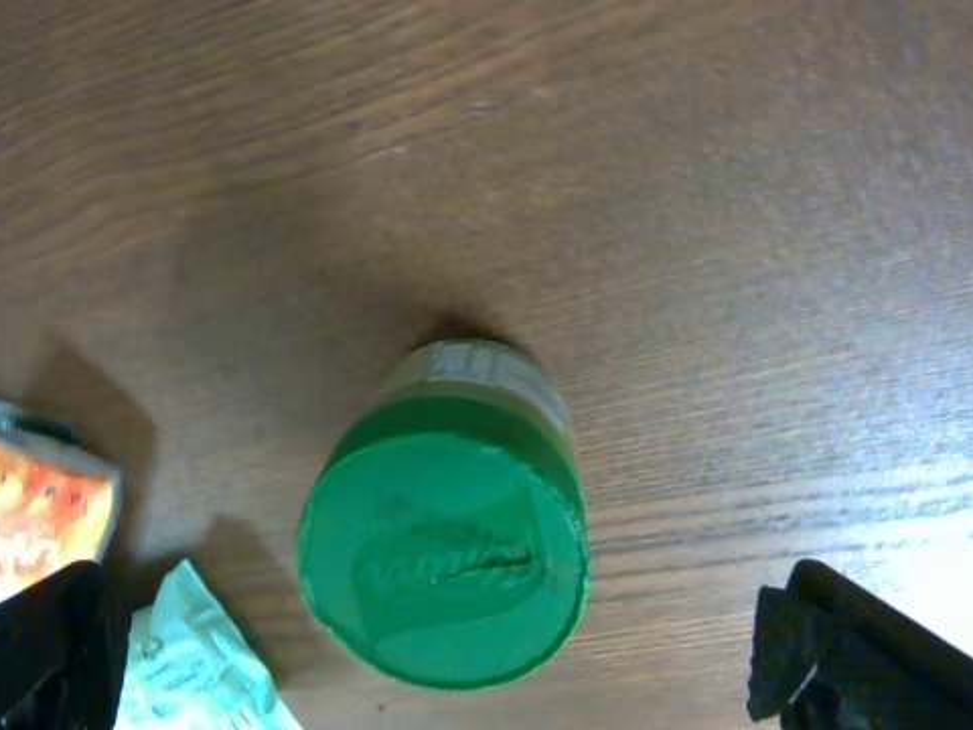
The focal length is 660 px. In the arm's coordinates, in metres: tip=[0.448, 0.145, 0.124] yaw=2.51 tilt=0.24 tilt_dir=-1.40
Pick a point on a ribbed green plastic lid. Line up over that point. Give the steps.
Ribbed green plastic lid: at (444, 564)
Where the gripper would land: (442, 477)
Error right in the image ≈ 0.001 m
Error up in the image ≈ -0.020 m
Image right, in the arm's axes = (cos(yaw), sin(yaw)) = (cos(2.51), sin(2.51)) = (-0.807, 0.590)
Image up, in the arm's axes = (-sin(yaw), cos(yaw)) = (-0.590, -0.807)
Move = error right × image right + error up × image up = 0.001 × (-0.807, 0.590) + (-0.020) × (-0.590, -0.807) = (0.011, 0.017) m
Target = tip + move = (0.448, 0.145) + (0.011, 0.017) = (0.459, 0.162) m
Distance to move = √(0.011² + 0.017²) = 0.02025 m
Lined up to begin with (within 0.02 m)? 0.02025 ≥ 0.02, so no
